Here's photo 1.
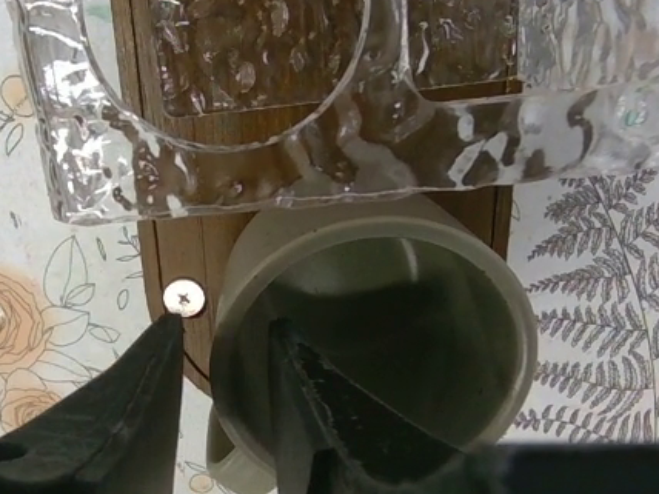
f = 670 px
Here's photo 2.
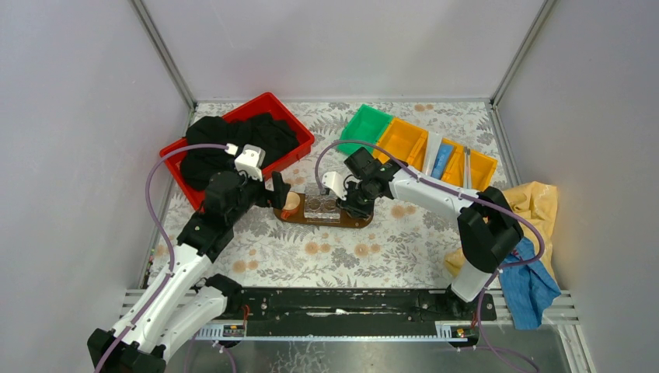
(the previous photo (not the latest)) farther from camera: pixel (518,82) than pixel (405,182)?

Yep.

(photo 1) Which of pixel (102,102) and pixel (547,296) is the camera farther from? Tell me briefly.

Pixel (547,296).

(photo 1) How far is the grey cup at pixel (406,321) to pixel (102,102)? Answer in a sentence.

I'd say 112 mm.

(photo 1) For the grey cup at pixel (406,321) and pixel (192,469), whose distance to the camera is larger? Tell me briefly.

Pixel (192,469), I'd say.

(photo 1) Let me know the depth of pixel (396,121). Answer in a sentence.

I'd estimate 91 mm.

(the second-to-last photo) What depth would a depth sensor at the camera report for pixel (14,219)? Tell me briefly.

About 196 mm from the camera.

